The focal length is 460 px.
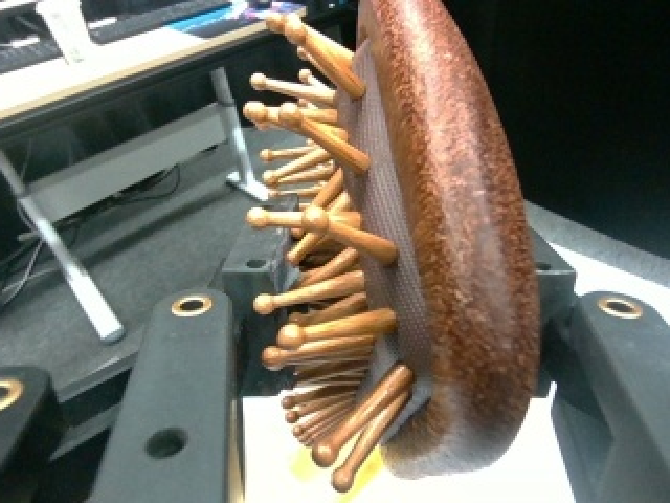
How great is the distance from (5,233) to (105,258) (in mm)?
377

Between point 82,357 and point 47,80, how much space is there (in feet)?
2.62

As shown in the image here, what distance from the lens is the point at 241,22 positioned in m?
1.22

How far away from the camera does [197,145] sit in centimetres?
176.2

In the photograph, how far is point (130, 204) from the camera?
6.652 ft

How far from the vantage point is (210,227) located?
182.9 centimetres

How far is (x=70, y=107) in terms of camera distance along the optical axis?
91.1 centimetres

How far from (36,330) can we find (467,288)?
1769 mm

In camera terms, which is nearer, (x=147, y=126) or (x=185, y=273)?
(x=185, y=273)

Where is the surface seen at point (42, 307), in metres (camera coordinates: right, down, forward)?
(-1.007, 0.192, 1.588)

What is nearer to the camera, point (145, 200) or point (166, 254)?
point (166, 254)

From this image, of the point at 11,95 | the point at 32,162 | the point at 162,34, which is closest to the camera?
the point at 11,95

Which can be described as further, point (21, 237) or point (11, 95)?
point (21, 237)

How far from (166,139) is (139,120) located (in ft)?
0.99

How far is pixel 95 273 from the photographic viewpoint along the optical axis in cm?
169.3

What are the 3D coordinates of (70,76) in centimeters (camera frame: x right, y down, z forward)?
(-59.5, -39.4, 103.4)

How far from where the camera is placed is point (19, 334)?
1.50m

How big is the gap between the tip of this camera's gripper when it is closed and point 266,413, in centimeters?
35.8

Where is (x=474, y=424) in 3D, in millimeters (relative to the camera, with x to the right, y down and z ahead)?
(20, 25, 65)

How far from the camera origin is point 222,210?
1.91m

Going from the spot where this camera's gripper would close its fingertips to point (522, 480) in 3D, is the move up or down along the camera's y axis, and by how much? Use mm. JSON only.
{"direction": "down", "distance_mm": 183}

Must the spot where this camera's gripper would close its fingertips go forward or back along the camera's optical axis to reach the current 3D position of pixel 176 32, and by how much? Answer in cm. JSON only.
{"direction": "forward", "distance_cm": 113.3}

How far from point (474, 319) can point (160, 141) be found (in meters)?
1.76

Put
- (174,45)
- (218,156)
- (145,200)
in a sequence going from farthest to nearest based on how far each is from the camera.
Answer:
(218,156)
(145,200)
(174,45)

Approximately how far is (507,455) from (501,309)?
36.1 cm

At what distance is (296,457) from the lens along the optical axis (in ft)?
1.26

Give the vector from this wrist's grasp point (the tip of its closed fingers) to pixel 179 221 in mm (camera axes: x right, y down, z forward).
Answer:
(-647, -120, 1781)
